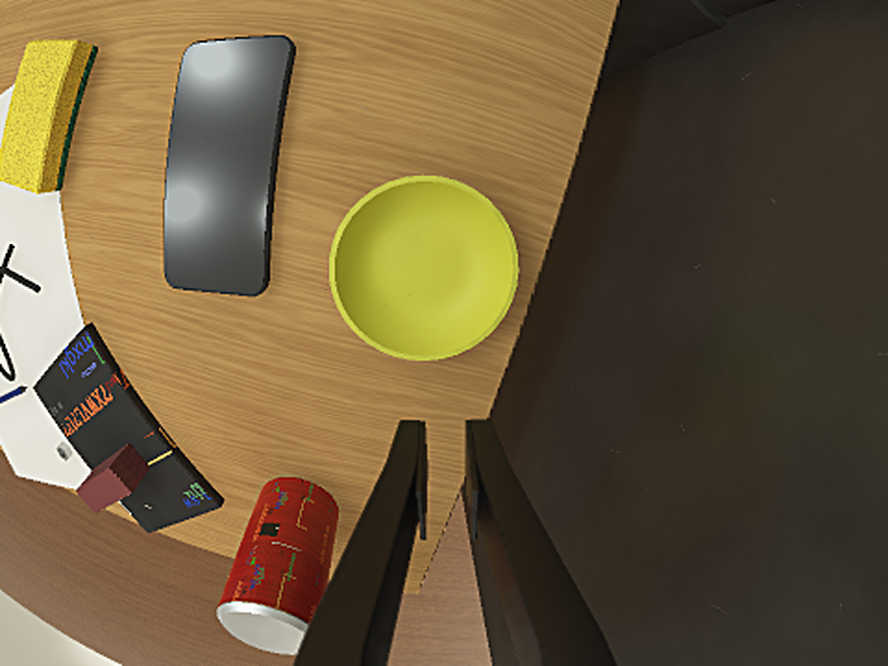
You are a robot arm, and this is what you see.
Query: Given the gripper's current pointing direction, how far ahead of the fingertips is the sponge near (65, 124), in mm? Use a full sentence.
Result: The remaining forward travel before the fingers are even with the sponge near (65, 124) is 100 mm.
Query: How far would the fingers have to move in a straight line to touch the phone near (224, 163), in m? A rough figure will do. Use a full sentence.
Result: The Euclidean distance from the gripper fingertips to the phone near (224, 163) is 0.19 m.
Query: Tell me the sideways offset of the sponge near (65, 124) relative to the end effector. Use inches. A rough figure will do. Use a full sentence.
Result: The lateral move that lines the hand up with the sponge near (65, 124) is 10 in left.
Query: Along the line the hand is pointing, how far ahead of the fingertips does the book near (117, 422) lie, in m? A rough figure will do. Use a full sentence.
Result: The forward distance from the fingertips along the tool axis to the book near (117, 422) is 0.10 m.
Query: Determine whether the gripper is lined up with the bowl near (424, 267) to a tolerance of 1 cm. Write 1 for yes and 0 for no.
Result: 0
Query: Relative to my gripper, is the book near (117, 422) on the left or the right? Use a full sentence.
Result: Measured against the claw, the book near (117, 422) lies left.
